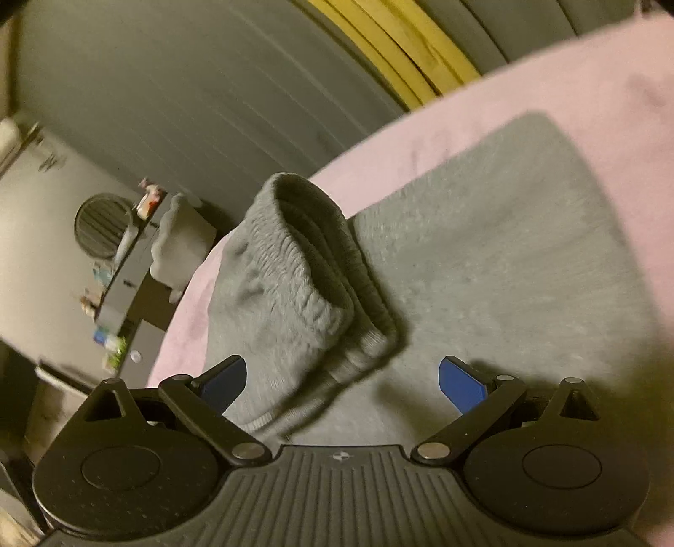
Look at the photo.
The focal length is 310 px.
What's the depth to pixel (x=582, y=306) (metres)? I'd say 0.128 metres.
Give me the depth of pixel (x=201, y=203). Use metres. 1.879 metres or so.
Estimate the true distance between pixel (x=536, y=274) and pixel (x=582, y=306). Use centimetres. I get 3.4 centimetres.
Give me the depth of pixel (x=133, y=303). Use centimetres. Roughly 158.3 centimetres from the viewpoint.
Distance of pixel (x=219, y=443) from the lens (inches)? Around 2.4 inches.
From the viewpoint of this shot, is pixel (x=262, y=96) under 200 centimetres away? yes
